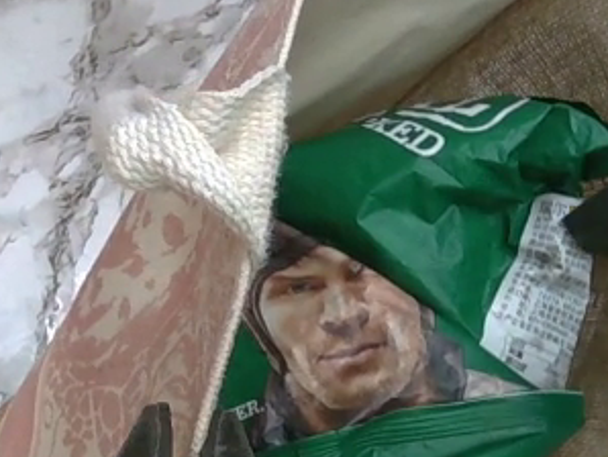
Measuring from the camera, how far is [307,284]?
11.38 inches

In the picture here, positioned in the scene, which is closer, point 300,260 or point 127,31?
point 300,260

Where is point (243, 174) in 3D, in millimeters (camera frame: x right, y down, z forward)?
(-10, -8, 129)

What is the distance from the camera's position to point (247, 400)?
27.8 centimetres

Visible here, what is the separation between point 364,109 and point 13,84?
0.224 metres

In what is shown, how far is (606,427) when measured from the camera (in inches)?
12.79

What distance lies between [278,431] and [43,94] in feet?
0.858

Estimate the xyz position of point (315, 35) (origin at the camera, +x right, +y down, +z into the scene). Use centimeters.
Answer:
(0.3, -6.1, 26.6)

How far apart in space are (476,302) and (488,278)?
0.011m

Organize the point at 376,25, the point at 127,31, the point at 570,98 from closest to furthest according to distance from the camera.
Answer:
the point at 376,25, the point at 570,98, the point at 127,31

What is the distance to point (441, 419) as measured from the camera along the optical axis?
270 mm

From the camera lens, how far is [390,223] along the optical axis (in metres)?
0.290

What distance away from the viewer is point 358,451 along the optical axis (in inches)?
10.47

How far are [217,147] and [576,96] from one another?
0.217 m

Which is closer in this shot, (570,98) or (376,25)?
(376,25)

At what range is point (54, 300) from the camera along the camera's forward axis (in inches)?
15.38

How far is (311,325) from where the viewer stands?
283 millimetres

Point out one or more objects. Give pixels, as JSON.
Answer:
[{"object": "white rope handle", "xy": [196, 147]}]
